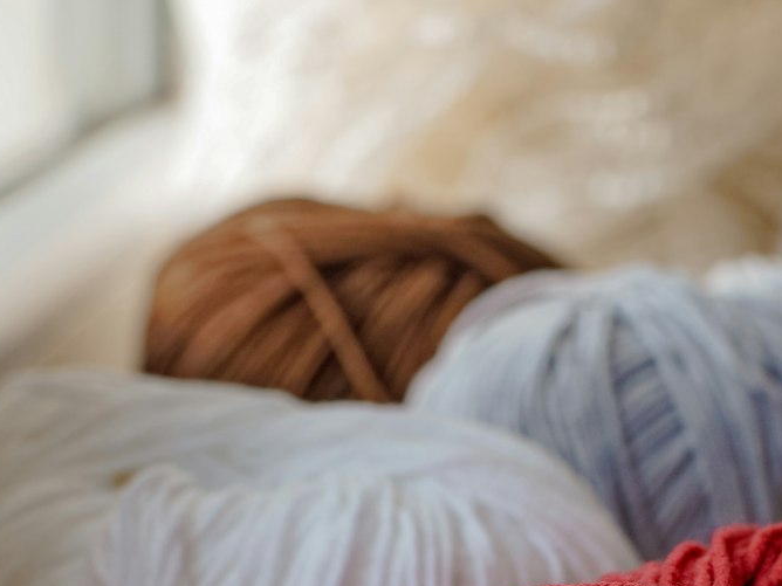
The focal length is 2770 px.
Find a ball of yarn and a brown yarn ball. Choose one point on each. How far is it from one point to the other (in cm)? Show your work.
Ball of yarn: pixel (738, 401), depth ≈ 49.1 cm
Brown yarn ball: pixel (323, 296), depth ≈ 57.0 cm
Offset across the image ≈ 8.3 cm
Depth offset = 57.0 − 49.1 = 7.9 cm
Distance = √(offset across the image² + depth offset²) = √(8.3² + 7.9²) = 11.5 cm
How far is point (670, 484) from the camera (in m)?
0.494
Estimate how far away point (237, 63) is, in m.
0.685
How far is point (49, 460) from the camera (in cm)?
46.9
